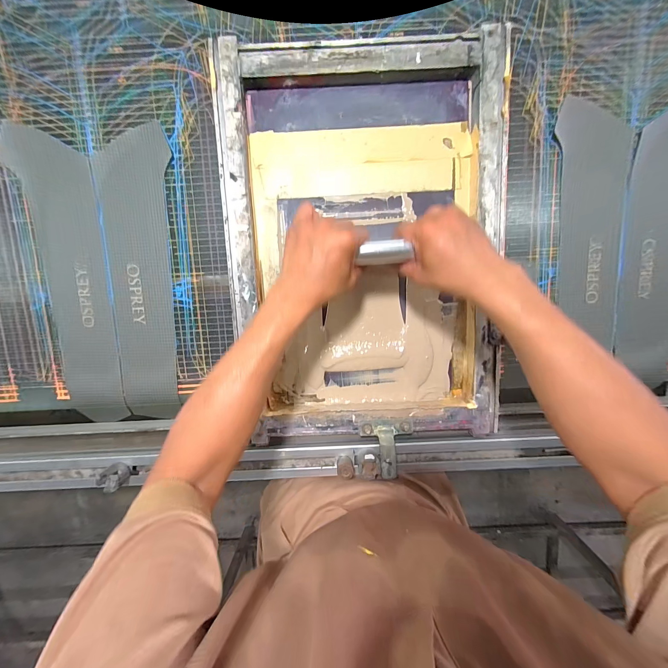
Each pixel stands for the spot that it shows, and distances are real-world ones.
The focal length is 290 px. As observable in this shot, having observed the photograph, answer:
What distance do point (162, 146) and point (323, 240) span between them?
320 mm

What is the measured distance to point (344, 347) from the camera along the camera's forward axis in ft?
1.52

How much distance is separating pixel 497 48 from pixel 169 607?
66.7 centimetres

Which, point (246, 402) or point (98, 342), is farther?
point (98, 342)

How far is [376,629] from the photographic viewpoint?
0.649ft

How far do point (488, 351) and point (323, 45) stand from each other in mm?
483

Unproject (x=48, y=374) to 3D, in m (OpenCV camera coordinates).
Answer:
(-0.464, 0.065, 0.471)

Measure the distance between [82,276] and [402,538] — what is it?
0.56 m

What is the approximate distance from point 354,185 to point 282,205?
0.11 meters

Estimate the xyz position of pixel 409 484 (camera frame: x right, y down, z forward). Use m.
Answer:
(0.123, 0.245, 0.473)

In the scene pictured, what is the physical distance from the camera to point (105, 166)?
0.42 metres

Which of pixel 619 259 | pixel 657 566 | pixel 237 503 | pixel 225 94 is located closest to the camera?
pixel 657 566

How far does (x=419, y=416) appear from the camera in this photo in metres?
0.45

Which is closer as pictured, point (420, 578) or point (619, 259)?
point (420, 578)

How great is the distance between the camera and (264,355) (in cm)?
29.5

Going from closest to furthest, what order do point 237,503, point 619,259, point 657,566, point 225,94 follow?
1. point 657,566
2. point 225,94
3. point 619,259
4. point 237,503

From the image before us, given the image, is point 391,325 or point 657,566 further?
point 391,325

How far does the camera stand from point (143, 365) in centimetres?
48.3

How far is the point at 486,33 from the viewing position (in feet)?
1.25

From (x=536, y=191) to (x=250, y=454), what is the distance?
0.59m

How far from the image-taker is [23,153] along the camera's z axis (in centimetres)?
42.0

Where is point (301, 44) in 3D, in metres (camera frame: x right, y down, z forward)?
(-0.043, -0.383, 0.384)

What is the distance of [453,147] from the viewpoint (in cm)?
42.3
